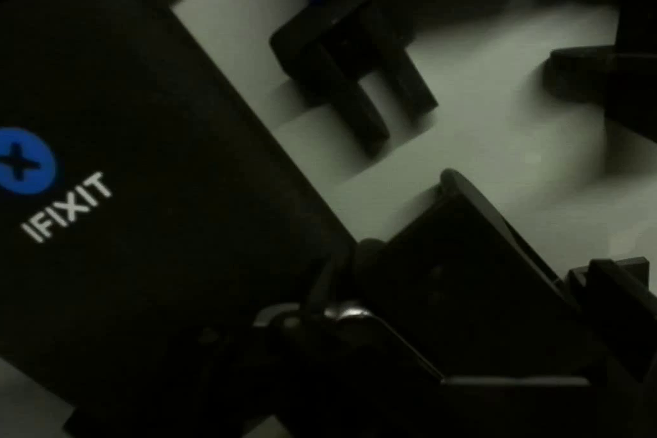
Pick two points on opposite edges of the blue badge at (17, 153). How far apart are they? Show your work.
Real span ~ 2.2 cm
Endpoints: (17, 127), (17, 194)
Apparent span = 194 - 127 = 67 px
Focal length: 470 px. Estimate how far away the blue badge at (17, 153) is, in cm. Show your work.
Distance = focal length * real span / apparent span = 470 * 2.2 / 67 = 15.4 cm
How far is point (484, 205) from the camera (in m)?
0.17
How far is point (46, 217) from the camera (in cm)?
15.4
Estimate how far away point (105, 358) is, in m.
0.18
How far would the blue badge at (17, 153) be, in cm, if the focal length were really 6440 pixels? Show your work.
Distance = focal length * real span / apparent span = 6440 * 2.2 / 67 = 211.5 cm
